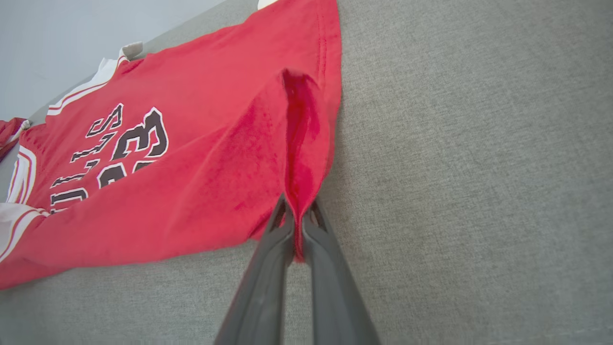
Q: Give an estimate of the distance between the spot at 560,16 and the spot at 408,149. In inches, please.
A: 5.2 in.
Q: Give the 3D distance separating the spot at 132,258 and the spot at 459,114. In inches, please.
A: 9.3 in.
Q: The spot at 560,16 vs the spot at 571,110: is the first one nearer the camera? (Y/N)
A: N.
Q: distance from camera to the spot at 132,258, in inches?
A: 6.7 in.
